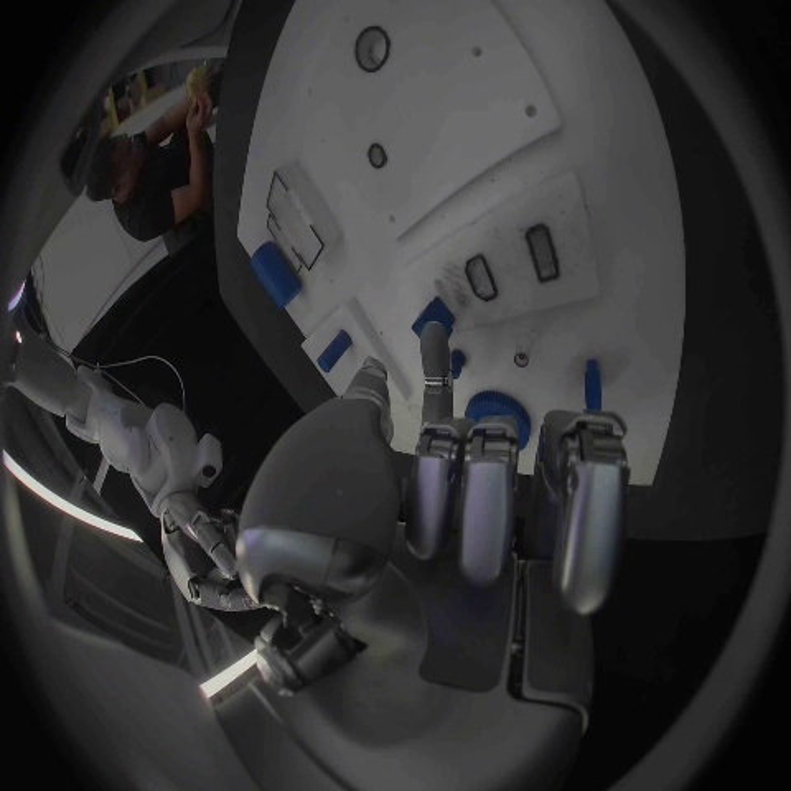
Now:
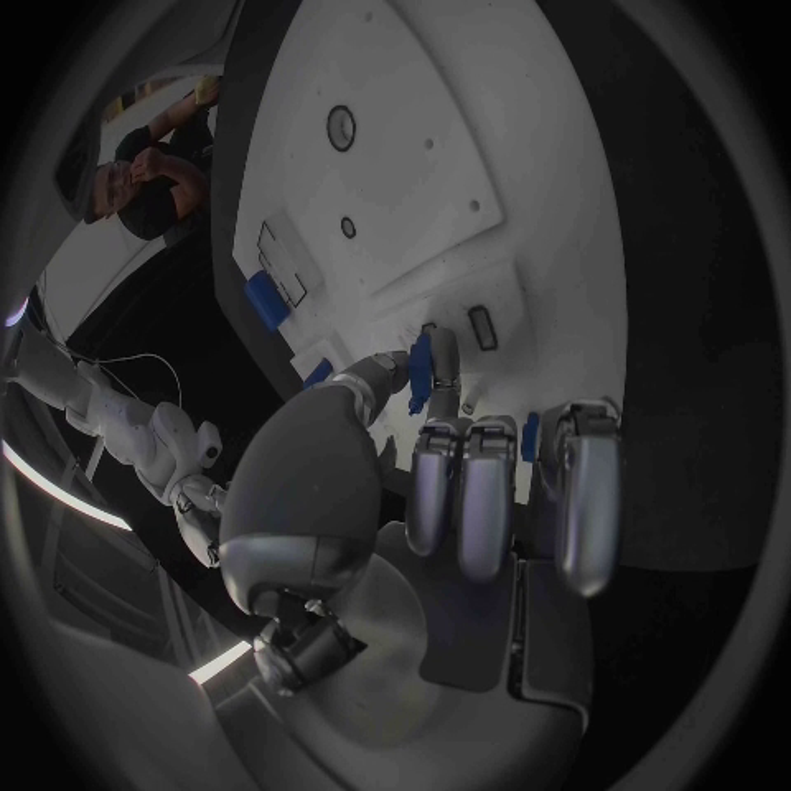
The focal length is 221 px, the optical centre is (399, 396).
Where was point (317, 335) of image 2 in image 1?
[332, 306]
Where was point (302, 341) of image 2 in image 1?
[314, 319]
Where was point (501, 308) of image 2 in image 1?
[564, 226]
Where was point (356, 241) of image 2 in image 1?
[387, 170]
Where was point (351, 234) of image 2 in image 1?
[381, 163]
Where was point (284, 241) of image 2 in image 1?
[298, 191]
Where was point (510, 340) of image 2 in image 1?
[574, 265]
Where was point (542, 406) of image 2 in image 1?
[602, 349]
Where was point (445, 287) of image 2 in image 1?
[497, 209]
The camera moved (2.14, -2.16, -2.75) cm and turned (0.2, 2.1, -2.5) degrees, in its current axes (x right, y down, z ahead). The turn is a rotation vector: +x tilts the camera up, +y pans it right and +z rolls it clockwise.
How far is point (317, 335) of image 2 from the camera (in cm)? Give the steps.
In image 1: (332, 306)
Lens distortion: too large to triangulate
Depth ≈ 25.2 cm
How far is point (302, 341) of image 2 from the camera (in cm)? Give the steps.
In image 1: (314, 319)
Lens distortion: too large to triangulate
Depth ≈ 28.7 cm
